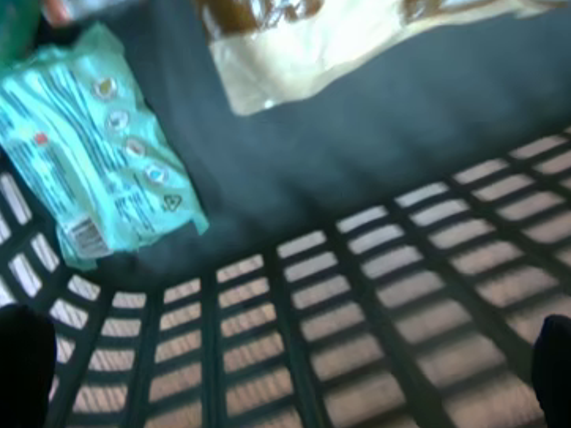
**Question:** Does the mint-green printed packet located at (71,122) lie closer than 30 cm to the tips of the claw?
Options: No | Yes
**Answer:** Yes

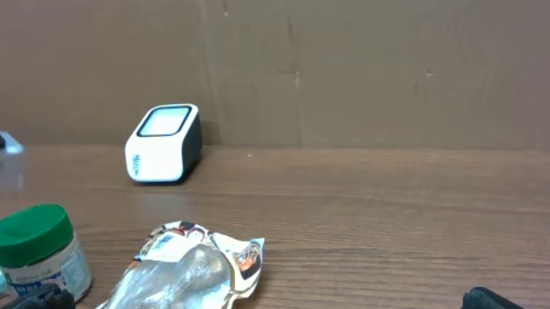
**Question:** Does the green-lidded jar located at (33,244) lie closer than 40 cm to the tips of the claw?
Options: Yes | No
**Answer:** Yes

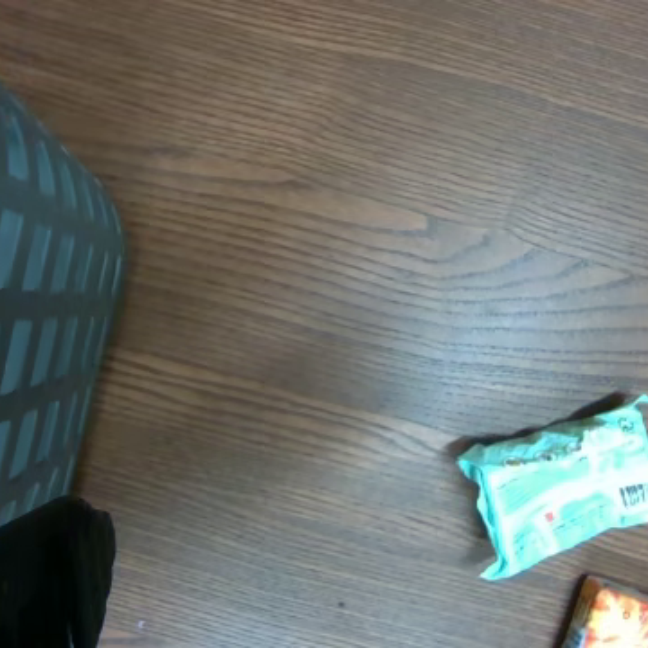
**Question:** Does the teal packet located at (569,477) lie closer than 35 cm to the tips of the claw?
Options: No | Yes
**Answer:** Yes

